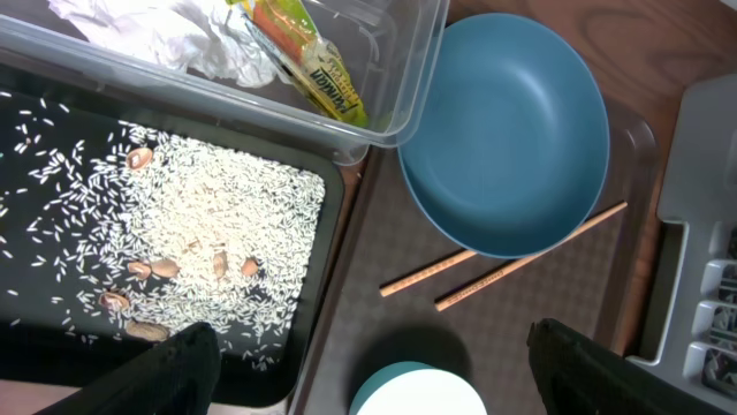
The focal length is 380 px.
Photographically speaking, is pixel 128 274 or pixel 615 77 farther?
pixel 615 77

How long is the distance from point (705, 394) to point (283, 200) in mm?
405

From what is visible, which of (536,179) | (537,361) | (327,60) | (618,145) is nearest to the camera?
(537,361)

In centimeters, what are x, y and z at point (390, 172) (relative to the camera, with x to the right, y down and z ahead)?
(1.7, -3.2, 33.0)

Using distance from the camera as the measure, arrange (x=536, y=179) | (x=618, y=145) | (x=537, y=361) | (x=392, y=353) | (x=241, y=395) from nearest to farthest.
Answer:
(x=537, y=361), (x=241, y=395), (x=392, y=353), (x=536, y=179), (x=618, y=145)

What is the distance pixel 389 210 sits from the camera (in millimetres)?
330

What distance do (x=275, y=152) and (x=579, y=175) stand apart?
0.27 metres

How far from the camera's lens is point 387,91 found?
0.31 m

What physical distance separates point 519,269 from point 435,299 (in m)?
0.09

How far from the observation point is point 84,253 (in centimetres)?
26.8

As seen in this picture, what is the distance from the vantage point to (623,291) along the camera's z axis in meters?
0.39

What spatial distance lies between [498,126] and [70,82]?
348mm

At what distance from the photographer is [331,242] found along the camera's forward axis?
0.31 meters

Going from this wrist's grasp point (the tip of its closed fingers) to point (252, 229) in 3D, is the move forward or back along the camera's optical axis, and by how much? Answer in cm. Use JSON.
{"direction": "forward", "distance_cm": 20.3}

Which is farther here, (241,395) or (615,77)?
(615,77)

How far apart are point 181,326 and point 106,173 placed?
12.7cm

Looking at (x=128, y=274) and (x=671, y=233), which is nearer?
(x=128, y=274)

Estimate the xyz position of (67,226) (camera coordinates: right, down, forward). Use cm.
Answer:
(-21.8, 1.3, 26.6)

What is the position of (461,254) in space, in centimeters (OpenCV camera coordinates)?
(8.2, 4.2, 34.4)

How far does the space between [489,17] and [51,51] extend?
1.028 feet

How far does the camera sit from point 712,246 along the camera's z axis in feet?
1.17

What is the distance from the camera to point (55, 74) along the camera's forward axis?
0.856 ft

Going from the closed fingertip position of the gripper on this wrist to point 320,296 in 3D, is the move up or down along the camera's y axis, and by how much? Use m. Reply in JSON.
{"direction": "down", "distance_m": 0.040}

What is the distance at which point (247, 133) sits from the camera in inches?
11.59

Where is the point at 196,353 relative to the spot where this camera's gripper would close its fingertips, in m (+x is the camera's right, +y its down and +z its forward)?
(-0.041, 0.001, -0.006)

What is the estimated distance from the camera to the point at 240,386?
0.923 feet

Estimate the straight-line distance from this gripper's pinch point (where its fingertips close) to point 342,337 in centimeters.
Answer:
23.6
